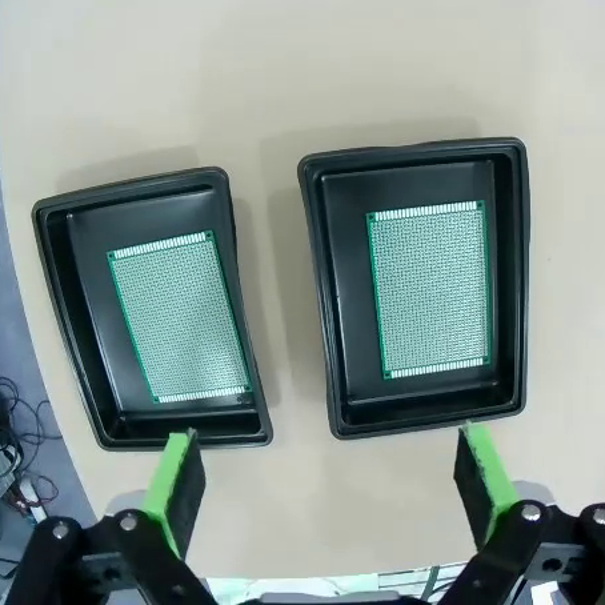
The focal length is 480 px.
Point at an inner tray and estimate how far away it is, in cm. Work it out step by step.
Pixel: (508, 179)
Endpoints: (317, 298), (528, 272)
Apparent size = √((528 − 317)² + (298 − 272)²) = 213 px
True size ≈ 13.5 cm
Distance from the camera = focal length × true size / apparent size = 480 × 13.5 / 213 = 30.4 cm
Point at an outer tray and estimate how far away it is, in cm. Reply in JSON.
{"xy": [77, 231], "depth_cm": 30.2}
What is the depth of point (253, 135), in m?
0.292
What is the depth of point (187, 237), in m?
0.305
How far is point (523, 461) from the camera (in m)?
0.367
